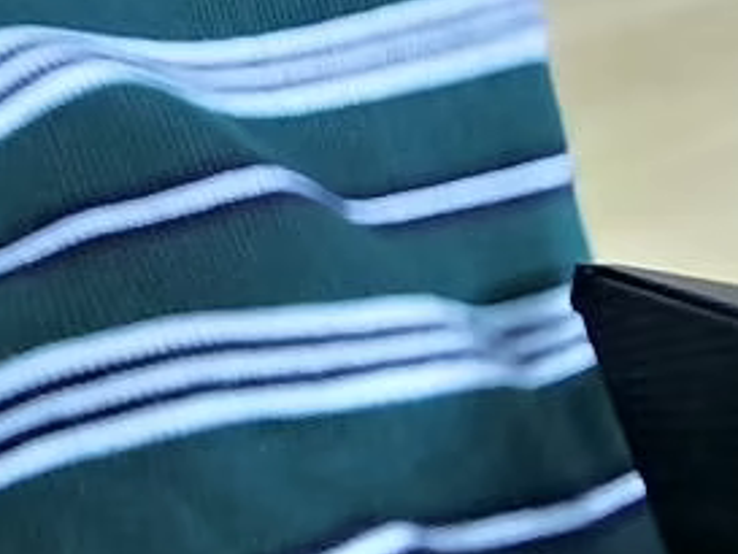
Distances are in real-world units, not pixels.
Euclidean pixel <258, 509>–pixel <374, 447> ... 1.4 cm
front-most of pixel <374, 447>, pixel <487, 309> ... pixel <374, 447>
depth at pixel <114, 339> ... 7.6 cm
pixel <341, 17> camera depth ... 10.7 cm
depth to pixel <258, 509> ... 7.5 cm
